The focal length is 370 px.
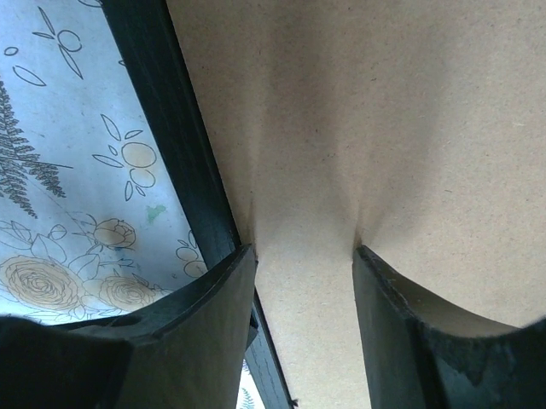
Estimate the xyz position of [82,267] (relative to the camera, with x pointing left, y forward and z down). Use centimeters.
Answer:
(8.9, 18.1, 3.0)

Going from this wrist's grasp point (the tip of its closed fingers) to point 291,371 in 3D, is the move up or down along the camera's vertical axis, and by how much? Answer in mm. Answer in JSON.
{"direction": "down", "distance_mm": 73}

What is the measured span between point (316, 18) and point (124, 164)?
0.291ft

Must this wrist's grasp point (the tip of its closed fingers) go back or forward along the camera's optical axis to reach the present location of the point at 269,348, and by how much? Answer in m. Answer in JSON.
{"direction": "forward", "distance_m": 0.037}

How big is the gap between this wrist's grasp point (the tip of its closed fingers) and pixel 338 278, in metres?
0.022

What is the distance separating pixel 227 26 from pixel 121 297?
145mm

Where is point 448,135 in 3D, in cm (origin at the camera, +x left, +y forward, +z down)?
(-5.8, 11.6, -2.3)

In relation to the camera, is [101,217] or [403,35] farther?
[101,217]

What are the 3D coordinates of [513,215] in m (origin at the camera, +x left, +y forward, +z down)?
(-0.091, 0.132, 0.004)

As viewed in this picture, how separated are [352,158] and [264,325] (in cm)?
9.6

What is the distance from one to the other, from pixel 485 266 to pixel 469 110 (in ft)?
0.237

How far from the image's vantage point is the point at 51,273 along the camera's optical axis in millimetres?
185

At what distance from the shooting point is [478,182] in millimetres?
126

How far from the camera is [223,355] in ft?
0.315

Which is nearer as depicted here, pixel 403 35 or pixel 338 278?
pixel 403 35

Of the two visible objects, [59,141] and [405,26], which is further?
[59,141]

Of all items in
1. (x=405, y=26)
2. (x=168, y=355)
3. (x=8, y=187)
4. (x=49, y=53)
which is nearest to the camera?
(x=168, y=355)

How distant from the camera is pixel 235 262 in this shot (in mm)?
123

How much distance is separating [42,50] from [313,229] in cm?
10.8

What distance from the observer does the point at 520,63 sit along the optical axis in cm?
10.2

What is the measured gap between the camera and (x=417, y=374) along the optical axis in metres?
0.061

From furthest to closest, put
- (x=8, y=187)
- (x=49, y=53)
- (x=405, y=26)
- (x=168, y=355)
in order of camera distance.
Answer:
1. (x=8, y=187)
2. (x=49, y=53)
3. (x=405, y=26)
4. (x=168, y=355)

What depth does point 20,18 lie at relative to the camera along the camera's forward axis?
0.118 m

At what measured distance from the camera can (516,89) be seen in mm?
107

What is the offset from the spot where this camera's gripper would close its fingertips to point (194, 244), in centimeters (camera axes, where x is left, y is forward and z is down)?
(4.6, 1.8, -0.2)

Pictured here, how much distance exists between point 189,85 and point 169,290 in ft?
0.361

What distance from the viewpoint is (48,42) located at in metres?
0.122
